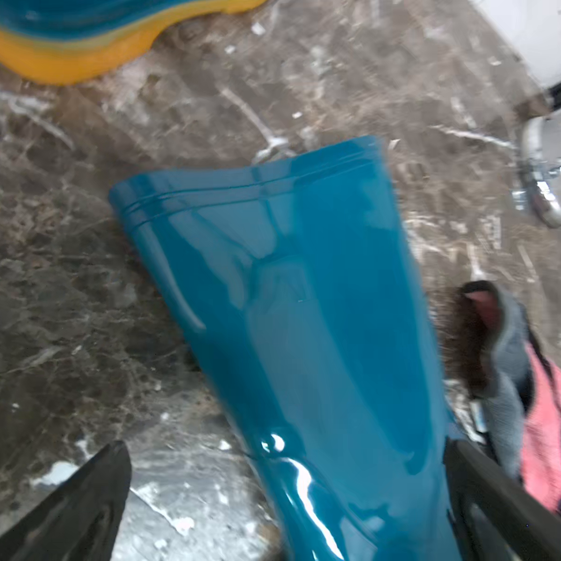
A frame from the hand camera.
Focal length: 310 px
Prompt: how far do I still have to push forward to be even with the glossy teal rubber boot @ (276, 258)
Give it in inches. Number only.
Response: 3.4

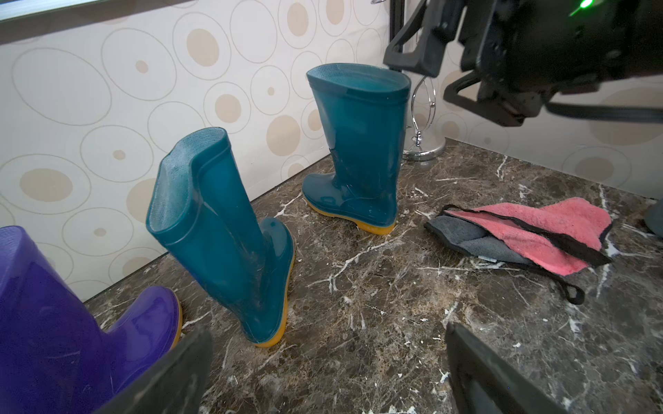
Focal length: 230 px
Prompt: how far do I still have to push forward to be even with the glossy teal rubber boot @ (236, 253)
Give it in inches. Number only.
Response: 5.2

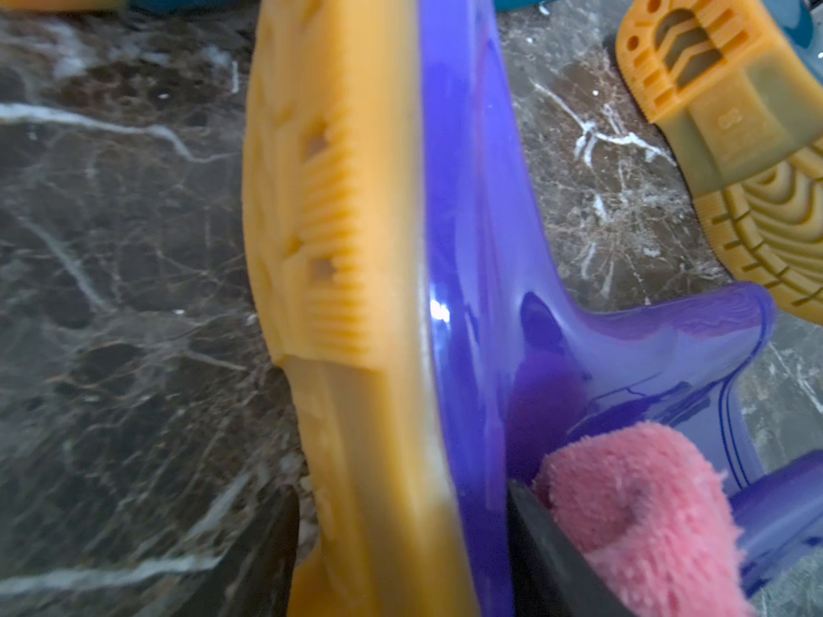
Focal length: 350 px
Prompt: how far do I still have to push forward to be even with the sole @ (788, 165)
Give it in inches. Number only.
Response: 5.8

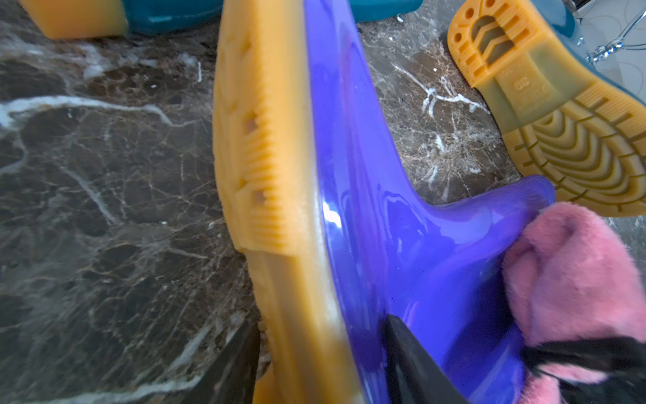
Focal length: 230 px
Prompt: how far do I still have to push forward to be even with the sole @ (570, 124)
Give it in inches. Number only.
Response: 5.6

